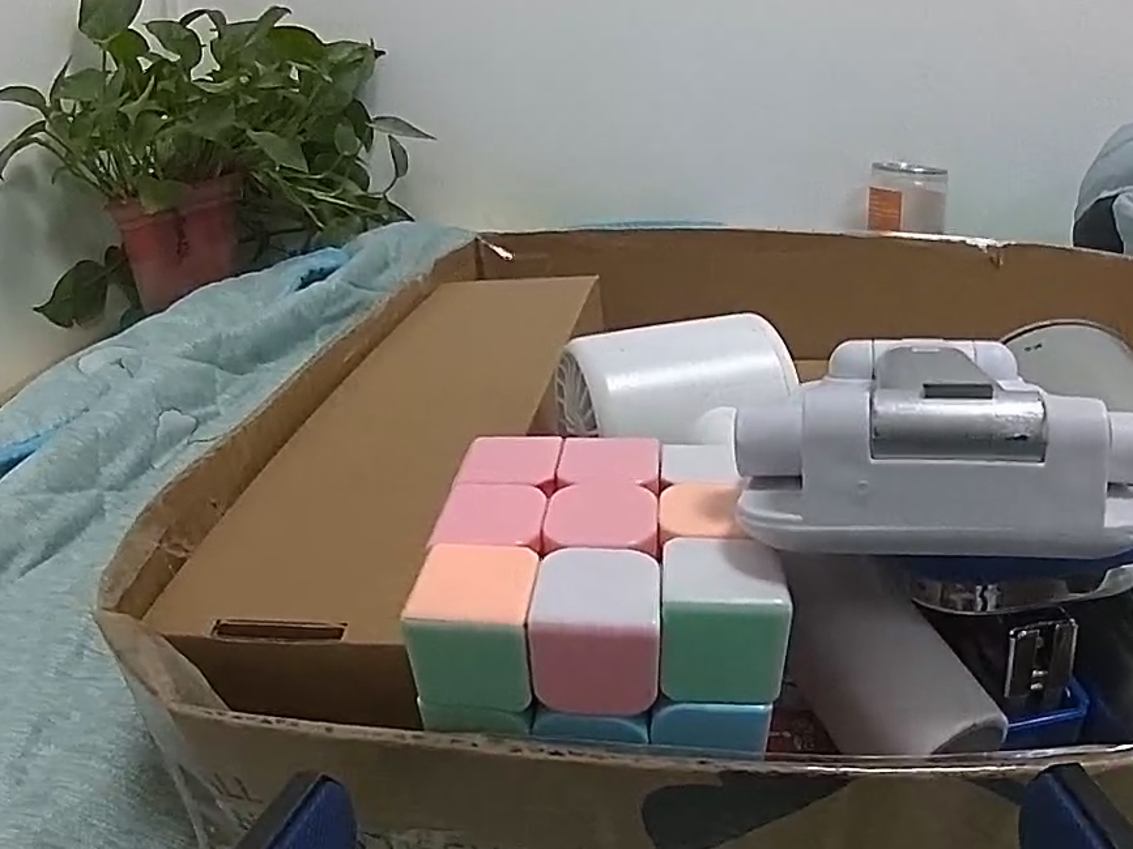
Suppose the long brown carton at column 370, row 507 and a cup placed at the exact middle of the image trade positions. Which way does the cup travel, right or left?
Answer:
Left
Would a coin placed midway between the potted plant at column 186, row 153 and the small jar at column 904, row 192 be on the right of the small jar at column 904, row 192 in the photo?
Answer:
No
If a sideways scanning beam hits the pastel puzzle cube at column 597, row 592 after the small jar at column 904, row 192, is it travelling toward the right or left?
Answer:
Left
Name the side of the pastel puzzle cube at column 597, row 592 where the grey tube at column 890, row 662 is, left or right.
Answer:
Right
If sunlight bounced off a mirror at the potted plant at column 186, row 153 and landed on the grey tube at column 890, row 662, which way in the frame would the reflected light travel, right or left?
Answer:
Right
